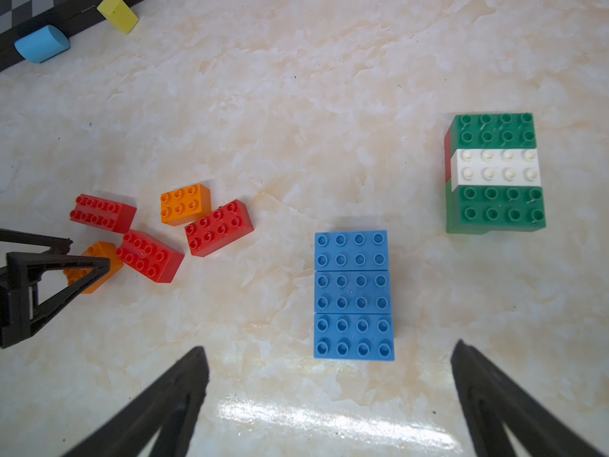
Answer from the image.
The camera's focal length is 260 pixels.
Is the red lego brick located at column 223, row 226 or the blue lego brick located at column 347, row 251 the nearer one?
Answer:
Between the red lego brick located at column 223, row 226 and the blue lego brick located at column 347, row 251, the one that comes first in depth is the blue lego brick.
Compute the depth of the blue block located at column 354, row 292 in camera coordinates.
Answer:
From the lens, the blue block located at column 354, row 292 is about 8.4 inches away.
So how long's the blue lego brick located at column 347, row 251?
Answer:
From one end to the other, the blue lego brick located at column 347, row 251 is roughly 2.5 inches.
How much jaw opening does the red lego brick located at column 223, row 226 require?
Answer:
The span of the red lego brick located at column 223, row 226 from edge to edge is 1.4 inches.
